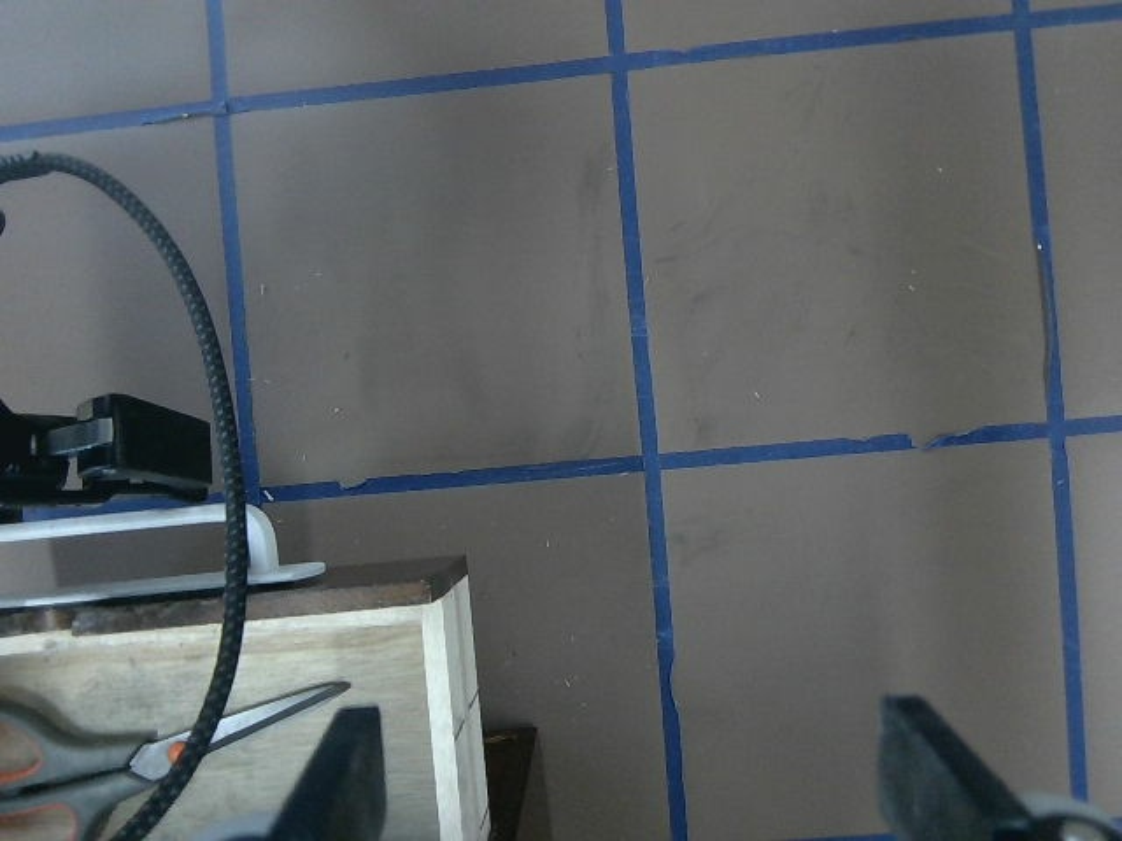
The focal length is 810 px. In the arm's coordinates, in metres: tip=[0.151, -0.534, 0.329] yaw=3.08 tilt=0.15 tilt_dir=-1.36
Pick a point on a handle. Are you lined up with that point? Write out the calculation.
Handle: pixel (60, 754)
Going straight down, the gripper lands at: (612, 542)
Error right in the picture ~ -0.263 m
Error up in the picture ~ -0.084 m
Picture right, in the arm's axes = (cos(yaw), sin(yaw)) = (cos(3.08), sin(3.08)) = (-0.998, 0.062)
Picture up, in the arm's axes = (-sin(yaw), cos(yaw)) = (-0.062, -0.998)
Move = error right * picture right + error up * picture up = -0.263 * (-0.998, 0.062) + (-0.084) * (-0.062, -0.998) = (0.268, 0.068) m
New position = tip + move = (0.151, -0.534) + (0.268, 0.068) = (0.419, -0.466) m
Length of the move = sqrt(0.268**2 + 0.068**2) = 0.276 m
Lined up (within 0.02 m)? 0.276 >= 0.02, so no
